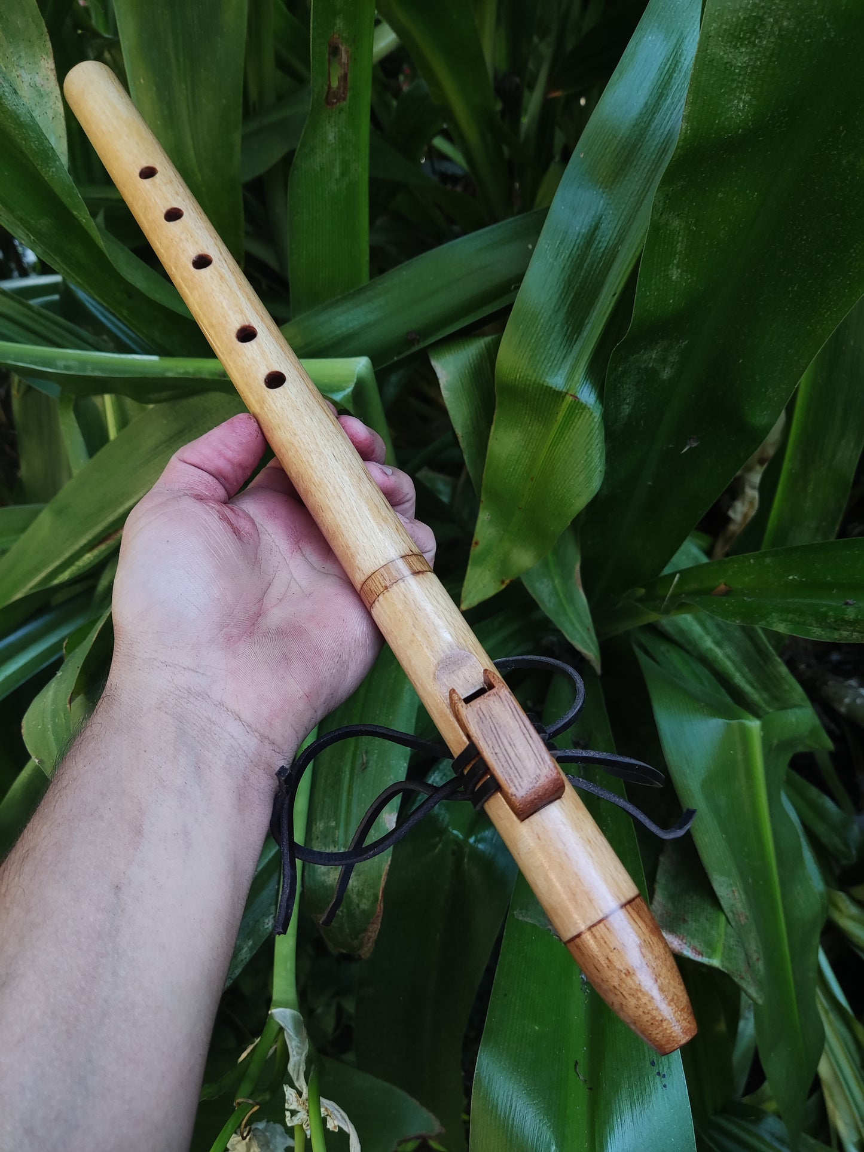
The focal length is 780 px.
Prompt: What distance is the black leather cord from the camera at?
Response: 28.2 centimeters

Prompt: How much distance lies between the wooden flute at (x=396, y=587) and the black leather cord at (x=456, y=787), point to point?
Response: 7.8 centimeters

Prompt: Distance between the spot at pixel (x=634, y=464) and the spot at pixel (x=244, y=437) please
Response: 19.4 centimeters

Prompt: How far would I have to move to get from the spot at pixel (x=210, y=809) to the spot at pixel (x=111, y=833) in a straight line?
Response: 3.6 centimeters

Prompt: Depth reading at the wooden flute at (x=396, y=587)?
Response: 30.2 centimeters

